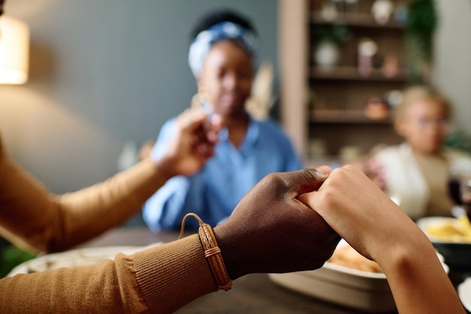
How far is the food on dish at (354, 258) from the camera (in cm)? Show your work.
Edge pixels: (329, 259), (382, 272)
Physical size ≈ 9.3 cm
Apparent size = √((382 − 329)² + (272 − 259)²) = 55 px
Focal length ≈ 350 px
Depth = focal length × physical size / apparent size = 350 × 9.3 / 55 = 59.2 cm
